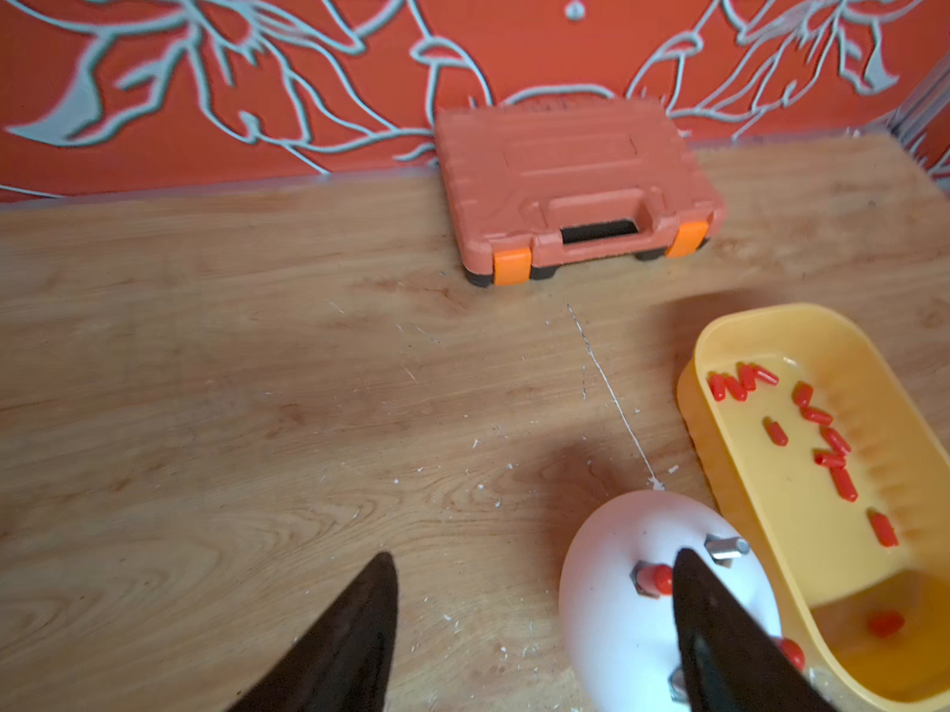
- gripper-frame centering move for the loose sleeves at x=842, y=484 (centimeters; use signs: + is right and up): (25.8, -15.8)
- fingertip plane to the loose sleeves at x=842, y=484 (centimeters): 18.3
